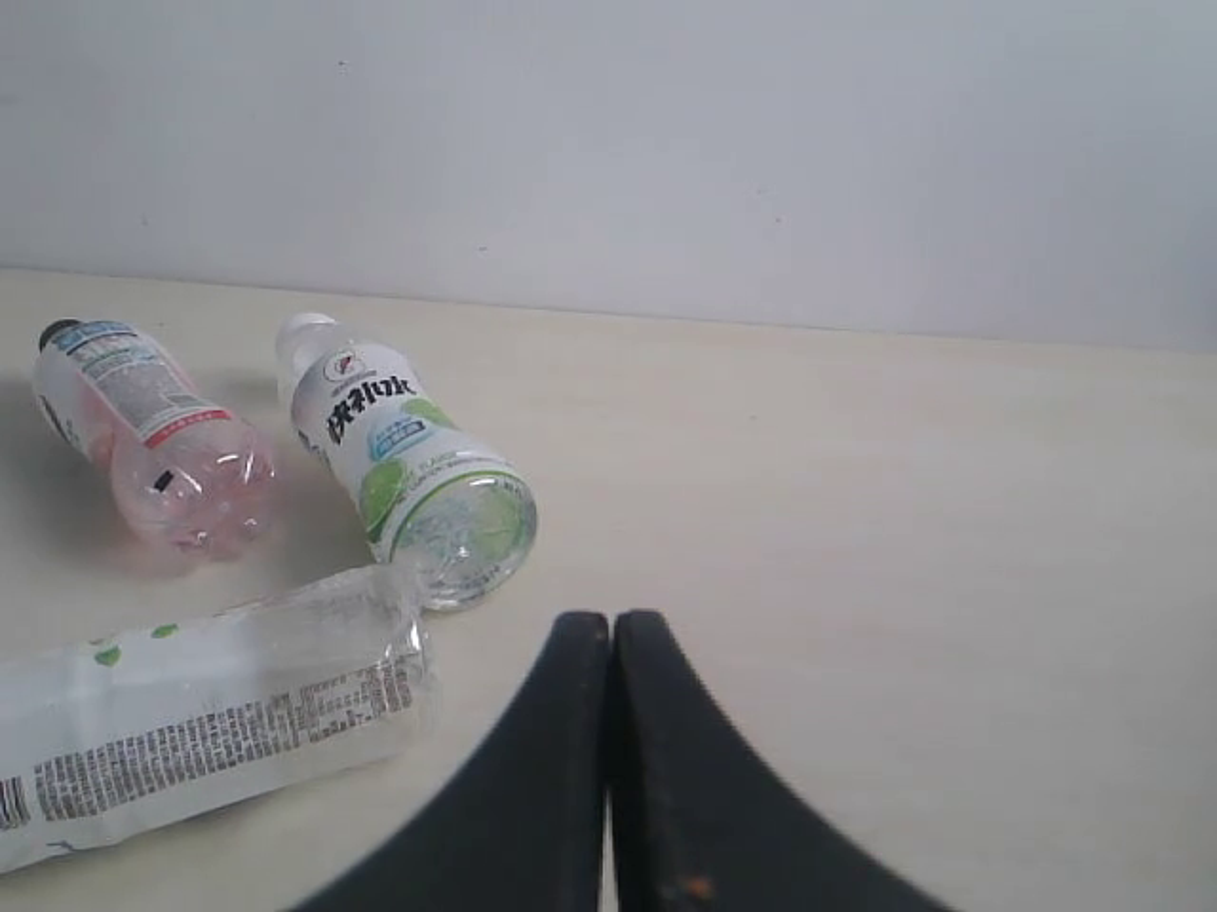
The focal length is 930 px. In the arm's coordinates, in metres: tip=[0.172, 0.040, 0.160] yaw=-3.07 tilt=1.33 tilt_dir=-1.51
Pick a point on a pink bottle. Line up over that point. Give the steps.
Pink bottle: at (154, 437)
Where the gripper would land: below the image
Offset right in the image ≈ -0.176 m
Offset up in the image ≈ 0.235 m
Image right, in the arm's axes = (cos(yaw), sin(yaw)) = (cos(-3.07), sin(-3.07)) = (-0.997, -0.072)
Image up, in the arm's axes = (-sin(yaw), cos(yaw)) = (0.072, -0.997)
Move = offset right * image right + offset up * image up = -0.176 * (-0.997, -0.072) + 0.235 * (0.072, -0.997) = (0.192, -0.222) m
Goal = tip + move = (0.172, 0.040) + (0.192, -0.222) = (0.364, -0.182) m
Distance to move = sqrt(0.192^2 + (-0.222)^2) = 0.294 m
Lined up before moving (within 0.02 m)? 0.294 >= 0.02, so no
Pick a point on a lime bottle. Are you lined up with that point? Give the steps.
Lime bottle: at (409, 466)
Where the gripper would land: below the image
Offset right in the image ≈ -0.072 m
Offset up in the image ≈ 0.228 m
Image right, in the arm's axes = (cos(yaw), sin(yaw)) = (cos(-3.07), sin(-3.07)) = (-0.997, -0.072)
Image up, in the arm's axes = (-sin(yaw), cos(yaw)) = (0.072, -0.997)
Move = offset right * image right + offset up * image up = -0.072 * (-0.997, -0.072) + 0.228 * (0.072, -0.997) = (0.088, -0.222) m
Goal = tip + move = (0.172, 0.040) + (0.088, -0.222) = (0.260, -0.182) m
Distance to move = sqrt(0.088^2 + (-0.222)^2) = 0.239 m
Lined up (within 0.02 m)? 0.239 >= 0.02, so no
